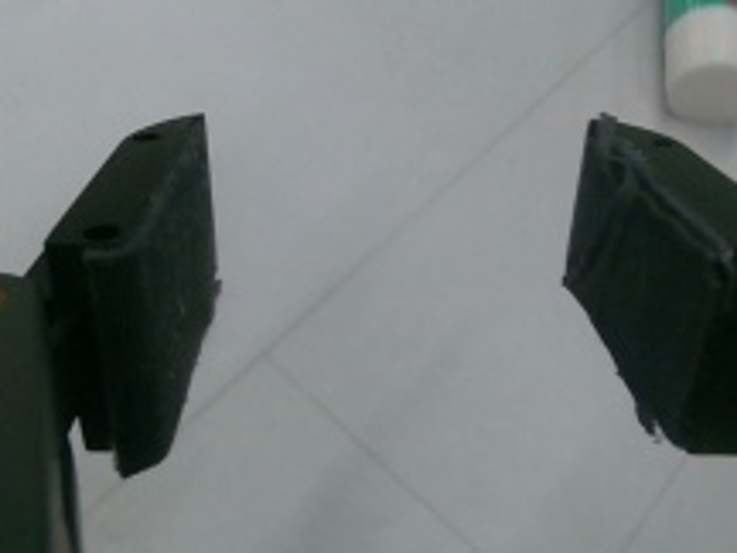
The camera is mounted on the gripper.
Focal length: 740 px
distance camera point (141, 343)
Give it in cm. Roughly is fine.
Roughly 8 centimeters from the viewpoint.
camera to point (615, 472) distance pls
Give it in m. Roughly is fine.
0.18 meters or so.
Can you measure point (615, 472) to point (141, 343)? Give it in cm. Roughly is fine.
Straight line: 13 centimeters.
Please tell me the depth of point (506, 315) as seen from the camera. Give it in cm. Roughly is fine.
Roughly 20 centimeters from the viewpoint.
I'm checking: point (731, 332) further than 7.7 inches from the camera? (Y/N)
N
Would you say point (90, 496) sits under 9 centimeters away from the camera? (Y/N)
N
